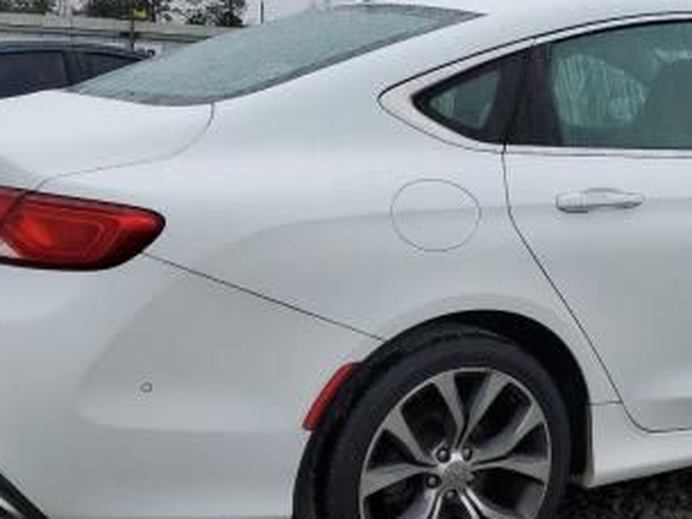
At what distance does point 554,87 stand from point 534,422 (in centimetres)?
86

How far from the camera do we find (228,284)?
2.37m

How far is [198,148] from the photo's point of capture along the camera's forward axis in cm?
250

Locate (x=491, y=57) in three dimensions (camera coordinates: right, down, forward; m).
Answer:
(0.36, -0.50, 2.80)

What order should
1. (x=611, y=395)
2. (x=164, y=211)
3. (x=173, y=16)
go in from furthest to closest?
(x=173, y=16) > (x=611, y=395) > (x=164, y=211)

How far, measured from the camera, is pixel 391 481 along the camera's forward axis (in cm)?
258

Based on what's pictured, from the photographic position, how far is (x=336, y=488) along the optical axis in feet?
8.29

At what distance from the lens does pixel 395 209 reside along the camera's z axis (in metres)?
2.54

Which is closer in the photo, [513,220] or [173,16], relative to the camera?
[513,220]

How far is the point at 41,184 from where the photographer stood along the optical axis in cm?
240

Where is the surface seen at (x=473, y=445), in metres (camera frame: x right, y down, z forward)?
(0.31, 0.45, 2.69)

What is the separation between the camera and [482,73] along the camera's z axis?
278 centimetres

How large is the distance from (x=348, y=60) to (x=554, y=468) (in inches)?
44.5

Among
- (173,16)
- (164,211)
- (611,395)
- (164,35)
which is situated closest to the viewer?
(164,211)

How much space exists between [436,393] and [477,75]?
79 cm

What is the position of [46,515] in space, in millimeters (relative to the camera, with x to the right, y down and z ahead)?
(-614, 533, 2401)

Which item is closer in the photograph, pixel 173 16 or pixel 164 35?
pixel 164 35

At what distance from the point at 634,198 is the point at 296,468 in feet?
3.61

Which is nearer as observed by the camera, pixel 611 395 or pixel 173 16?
pixel 611 395

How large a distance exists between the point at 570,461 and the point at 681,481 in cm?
86

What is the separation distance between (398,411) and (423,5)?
48.4 inches

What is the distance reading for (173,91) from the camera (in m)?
2.87

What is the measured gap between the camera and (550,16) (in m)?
2.92
